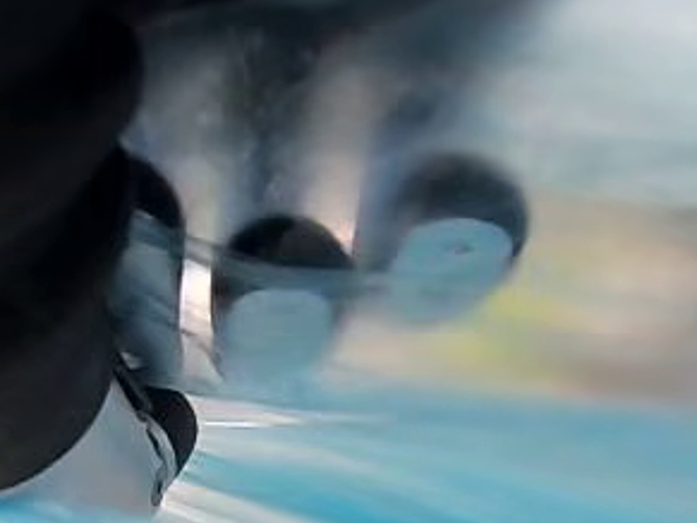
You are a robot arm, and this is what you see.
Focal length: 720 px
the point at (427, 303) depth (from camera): 10.0 centimetres
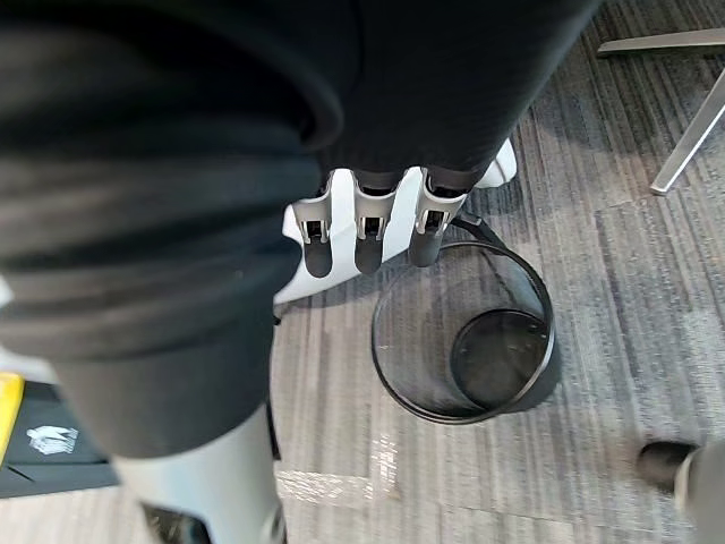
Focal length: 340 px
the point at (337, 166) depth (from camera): 7.8 centimetres
